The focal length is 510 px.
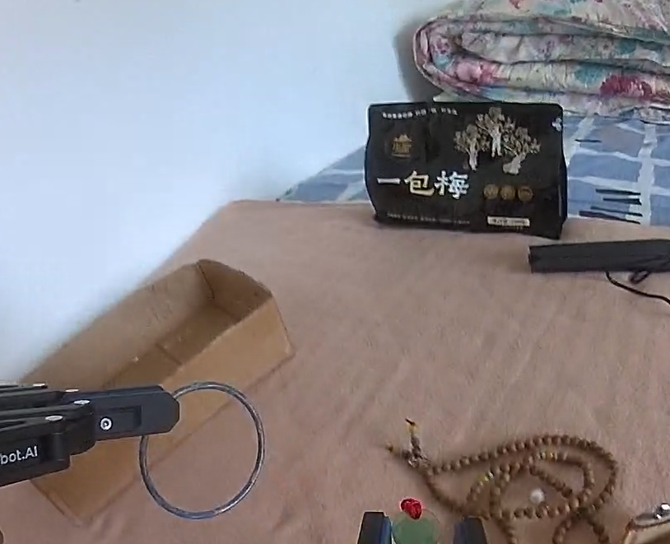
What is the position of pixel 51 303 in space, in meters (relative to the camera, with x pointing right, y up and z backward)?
(-0.381, -0.019, -0.606)

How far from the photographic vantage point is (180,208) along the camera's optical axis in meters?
0.770

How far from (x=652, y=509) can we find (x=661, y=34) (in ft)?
3.218

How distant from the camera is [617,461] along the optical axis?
10.50 inches

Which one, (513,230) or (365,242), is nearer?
(513,230)

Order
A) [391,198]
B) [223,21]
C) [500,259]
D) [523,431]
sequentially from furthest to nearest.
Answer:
[223,21]
[391,198]
[500,259]
[523,431]

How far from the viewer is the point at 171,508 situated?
0.332m

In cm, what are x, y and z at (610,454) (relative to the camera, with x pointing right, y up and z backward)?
(17.1, -10.8, -26.7)

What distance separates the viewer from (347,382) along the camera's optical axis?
0.406 metres

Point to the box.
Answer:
(213, 335)

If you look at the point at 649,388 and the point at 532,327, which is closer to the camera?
the point at 649,388

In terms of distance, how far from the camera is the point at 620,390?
319 mm

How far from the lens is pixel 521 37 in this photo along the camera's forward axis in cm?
101.9

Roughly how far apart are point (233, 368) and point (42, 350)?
36.1cm

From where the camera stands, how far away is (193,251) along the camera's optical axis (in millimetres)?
741

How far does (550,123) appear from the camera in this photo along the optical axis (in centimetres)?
49.8

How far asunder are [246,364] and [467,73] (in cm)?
95.6

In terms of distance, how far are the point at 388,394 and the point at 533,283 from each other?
191 millimetres
